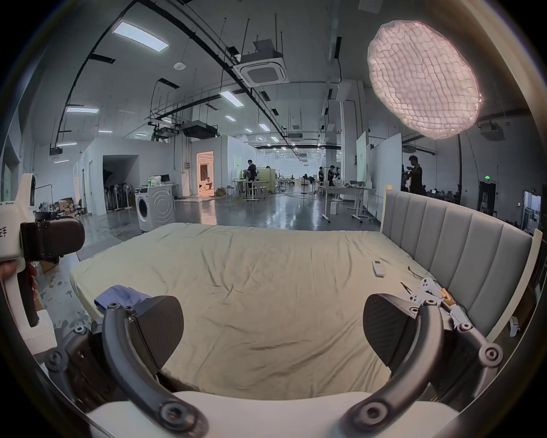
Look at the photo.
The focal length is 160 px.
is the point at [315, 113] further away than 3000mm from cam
Yes
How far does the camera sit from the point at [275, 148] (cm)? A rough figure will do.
745cm
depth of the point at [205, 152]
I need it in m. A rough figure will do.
7.21m
